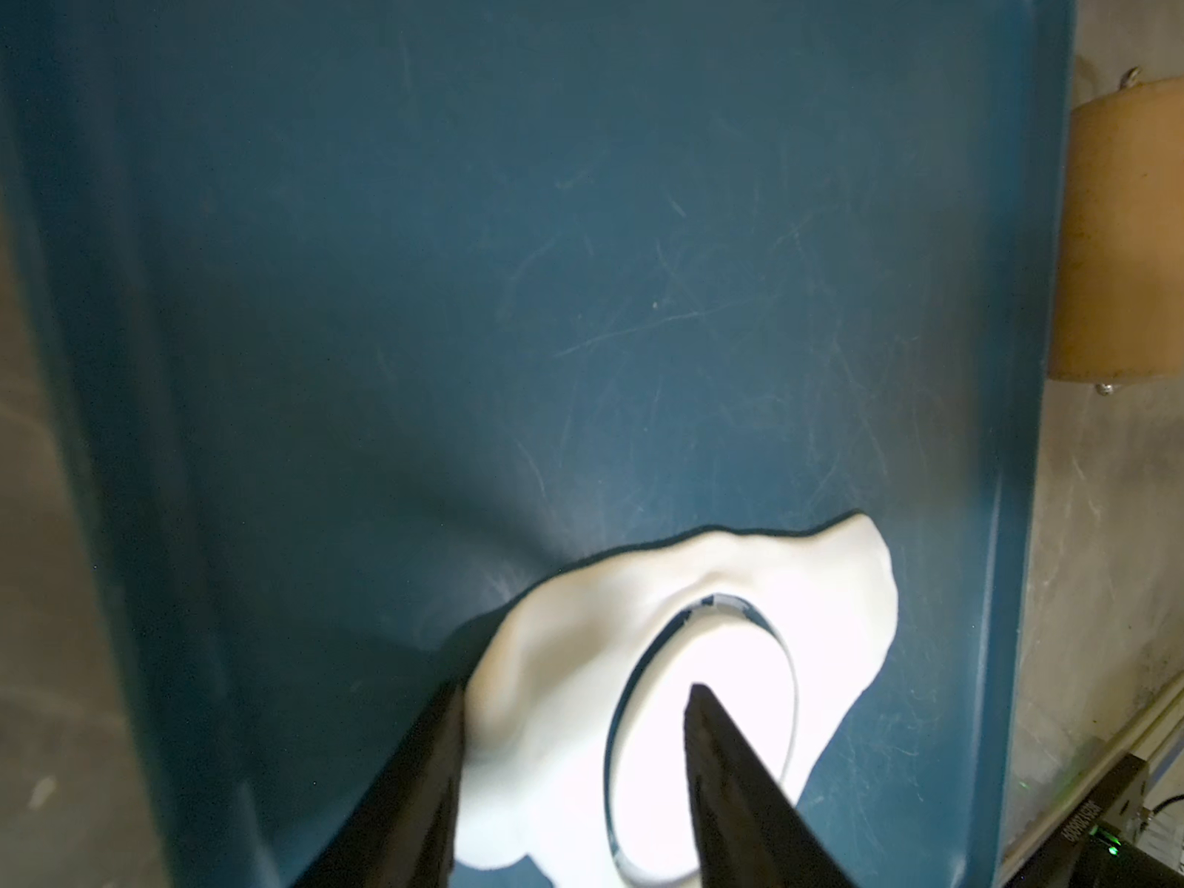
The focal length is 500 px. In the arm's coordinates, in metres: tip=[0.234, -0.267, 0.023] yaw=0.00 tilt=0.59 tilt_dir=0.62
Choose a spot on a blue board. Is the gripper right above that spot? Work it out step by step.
Blue board: pixel (492, 291)
Spot straight below the gripper: (543, 677)
Gap right in the picture ≈ -0.008 m
Gap up in the picture ≈ 0.075 m
Picture right, in the arm's axes = (cos(yaw), sin(yaw)) = (cos(0.00), sin(0.00)) = (1.000, 0.000)
Picture up, in the arm's axes = (-sin(yaw), cos(yaw)) = (0.000, 1.000)
Move = gap right × picture right + gap up × picture up = -0.008 × (1.000, 0.000) + 0.075 × (0.000, 1.000) = (-0.008, 0.075) m
New position = tip + move = (0.234, -0.267) + (-0.008, 0.075) = (0.226, -0.192) m
Length of the move = √((-0.008)² + 0.075²) = 0.075 m
Lined up (within 0.02 m)? 0.075 ≥ 0.02, so no
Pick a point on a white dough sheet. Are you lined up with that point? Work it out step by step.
White dough sheet: pixel (758, 615)
Spot straight below the gripper: (543, 677)
Gap right in the picture ≈ 0.066 m
Gap up in the picture ≈ -0.003 m
Picture right, in the arm's axes = (cos(yaw), sin(yaw)) = (cos(0.00), sin(0.00)) = (1.000, 0.000)
Picture up, in the arm's axes = (-sin(yaw), cos(yaw)) = (0.000, 1.000)
Move = gap right × picture right + gap up × picture up = 0.066 × (1.000, 0.000) + (-0.003) × (0.000, 1.000) = (0.066, -0.003) m
New position = tip + move = (0.234, -0.267) + (0.066, -0.003) = (0.300, -0.270) m
Length of the move = √(0.066² + (-0.003)²) = 0.066 m
Lined up (within 0.02 m)? 0.066 ≥ 0.02, so no
